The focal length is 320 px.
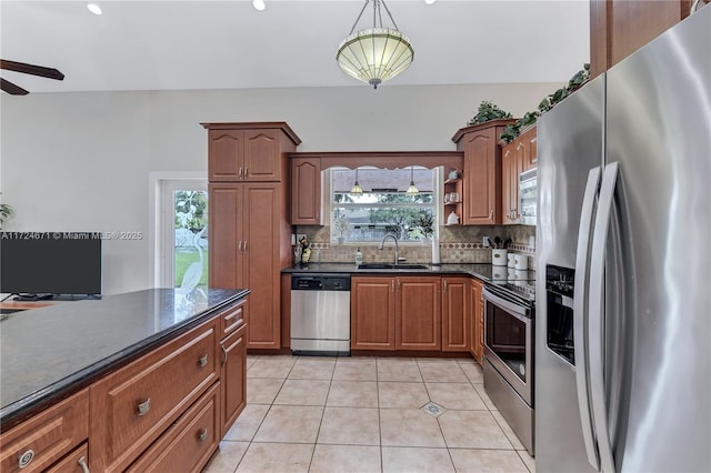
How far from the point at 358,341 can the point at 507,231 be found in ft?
7.33

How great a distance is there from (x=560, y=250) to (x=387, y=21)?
3120 millimetres

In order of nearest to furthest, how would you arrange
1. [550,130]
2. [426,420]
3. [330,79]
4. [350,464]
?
[550,130], [350,464], [426,420], [330,79]

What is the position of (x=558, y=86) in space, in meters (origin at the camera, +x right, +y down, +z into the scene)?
(2.48, -1.84, 3.91)

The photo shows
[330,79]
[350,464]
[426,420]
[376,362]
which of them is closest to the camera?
[350,464]

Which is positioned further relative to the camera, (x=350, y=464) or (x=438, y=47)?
(x=438, y=47)

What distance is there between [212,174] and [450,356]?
3.23 meters

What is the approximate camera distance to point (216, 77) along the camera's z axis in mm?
4035

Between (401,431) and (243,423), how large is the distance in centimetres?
109

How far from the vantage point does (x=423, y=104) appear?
13.4ft

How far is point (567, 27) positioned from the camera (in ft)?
11.0

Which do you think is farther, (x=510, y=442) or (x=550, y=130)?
(x=510, y=442)

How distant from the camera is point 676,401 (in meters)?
0.72

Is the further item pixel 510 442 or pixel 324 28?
pixel 324 28

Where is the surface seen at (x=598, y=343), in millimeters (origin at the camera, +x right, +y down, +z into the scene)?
(647, 286, 852)

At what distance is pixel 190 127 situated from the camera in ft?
13.8

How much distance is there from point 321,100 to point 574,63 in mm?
3045

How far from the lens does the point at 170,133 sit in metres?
4.21

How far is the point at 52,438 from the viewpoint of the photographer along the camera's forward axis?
32.7 inches

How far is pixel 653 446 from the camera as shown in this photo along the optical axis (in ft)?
2.50

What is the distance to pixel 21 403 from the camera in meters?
0.74

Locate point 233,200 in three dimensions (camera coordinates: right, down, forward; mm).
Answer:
(-1319, -391, 3465)

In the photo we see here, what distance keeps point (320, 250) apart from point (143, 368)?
9.84 feet
